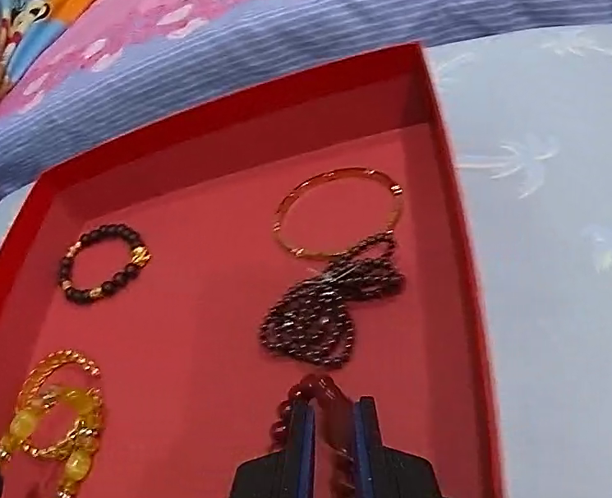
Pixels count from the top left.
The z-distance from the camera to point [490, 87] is 10.0 inches.
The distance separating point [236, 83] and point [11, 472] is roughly 12.1 inches.
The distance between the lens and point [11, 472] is 8.0 inches.
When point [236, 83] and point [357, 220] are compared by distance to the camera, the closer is point [357, 220].
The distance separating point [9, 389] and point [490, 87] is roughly 12.0 inches.
